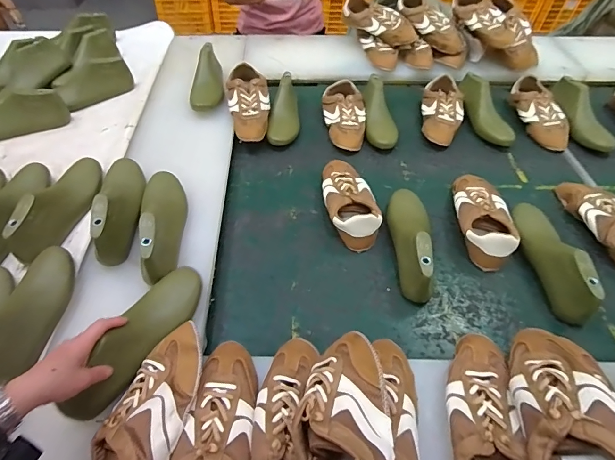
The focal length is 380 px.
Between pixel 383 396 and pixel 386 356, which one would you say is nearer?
pixel 383 396

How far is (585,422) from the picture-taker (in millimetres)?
439

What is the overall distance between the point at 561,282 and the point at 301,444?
534 mm

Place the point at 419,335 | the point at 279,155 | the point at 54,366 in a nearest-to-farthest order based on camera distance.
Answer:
the point at 54,366
the point at 419,335
the point at 279,155

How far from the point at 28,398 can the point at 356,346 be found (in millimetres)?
381

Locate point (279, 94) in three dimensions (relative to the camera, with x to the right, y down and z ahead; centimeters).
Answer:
(-7.7, -35.7, 98.3)

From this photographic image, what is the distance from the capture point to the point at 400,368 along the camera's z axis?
0.535 metres

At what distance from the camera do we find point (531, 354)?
21.12 inches

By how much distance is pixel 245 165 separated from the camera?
900mm

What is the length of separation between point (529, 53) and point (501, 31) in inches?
6.00

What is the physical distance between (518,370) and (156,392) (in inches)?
18.59

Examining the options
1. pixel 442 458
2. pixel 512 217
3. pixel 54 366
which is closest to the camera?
pixel 54 366

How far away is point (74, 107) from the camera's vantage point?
35.31 inches

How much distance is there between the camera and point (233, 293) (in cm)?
67.8

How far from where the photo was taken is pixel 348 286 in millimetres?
701

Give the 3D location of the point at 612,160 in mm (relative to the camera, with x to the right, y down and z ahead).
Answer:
(749, -173, 988)

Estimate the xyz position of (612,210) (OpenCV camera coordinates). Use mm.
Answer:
(592, -40, 782)

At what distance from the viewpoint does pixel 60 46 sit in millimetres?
962

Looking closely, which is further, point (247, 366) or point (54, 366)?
point (247, 366)

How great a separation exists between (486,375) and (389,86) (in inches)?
34.46

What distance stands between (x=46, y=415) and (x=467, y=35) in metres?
1.319

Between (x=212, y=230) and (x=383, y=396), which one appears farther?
(x=212, y=230)

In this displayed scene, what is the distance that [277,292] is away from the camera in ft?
2.251
